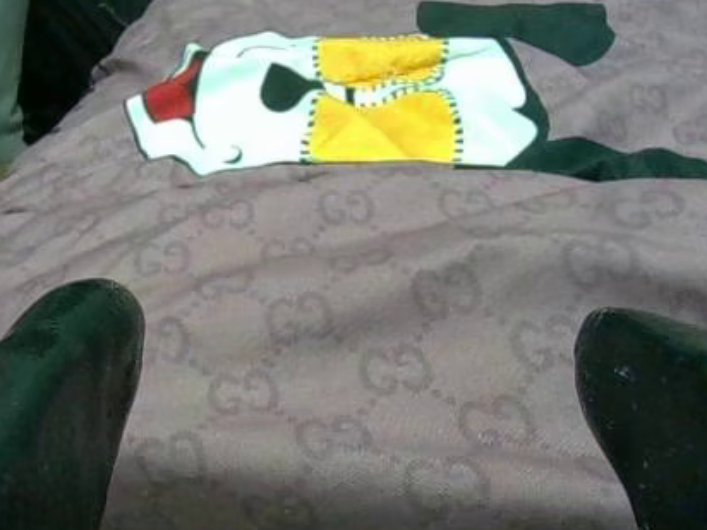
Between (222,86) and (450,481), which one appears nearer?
(450,481)

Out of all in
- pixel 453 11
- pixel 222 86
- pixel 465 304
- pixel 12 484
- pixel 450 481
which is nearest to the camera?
pixel 12 484

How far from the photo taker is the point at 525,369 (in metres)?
0.160

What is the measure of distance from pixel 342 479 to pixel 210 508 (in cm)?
3.1

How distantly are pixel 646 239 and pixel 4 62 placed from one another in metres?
0.932

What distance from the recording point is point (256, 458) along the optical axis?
0.487 ft

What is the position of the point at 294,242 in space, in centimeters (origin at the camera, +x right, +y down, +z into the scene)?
(-1.8, -0.6, 20.3)

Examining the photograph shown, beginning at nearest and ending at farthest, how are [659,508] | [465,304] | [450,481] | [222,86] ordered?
[659,508] < [450,481] < [465,304] < [222,86]

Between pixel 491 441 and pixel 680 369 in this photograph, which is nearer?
pixel 680 369

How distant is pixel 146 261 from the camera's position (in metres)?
0.204

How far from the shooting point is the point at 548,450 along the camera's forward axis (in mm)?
150

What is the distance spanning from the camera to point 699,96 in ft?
1.014

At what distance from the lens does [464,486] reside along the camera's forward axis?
14.4 cm

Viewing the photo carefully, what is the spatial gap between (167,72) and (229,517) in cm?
27.0

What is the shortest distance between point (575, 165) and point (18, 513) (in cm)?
24.3

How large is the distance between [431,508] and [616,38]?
0.990ft

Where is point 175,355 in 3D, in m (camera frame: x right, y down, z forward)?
(-0.044, 0.022, 0.170)

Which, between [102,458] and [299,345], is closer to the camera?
[102,458]

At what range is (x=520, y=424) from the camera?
15.3 centimetres

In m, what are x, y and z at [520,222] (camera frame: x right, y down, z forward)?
(0.045, -0.012, 0.195)

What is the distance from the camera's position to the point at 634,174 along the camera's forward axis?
0.830ft

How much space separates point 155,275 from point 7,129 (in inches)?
33.90

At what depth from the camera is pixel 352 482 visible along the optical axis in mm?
146
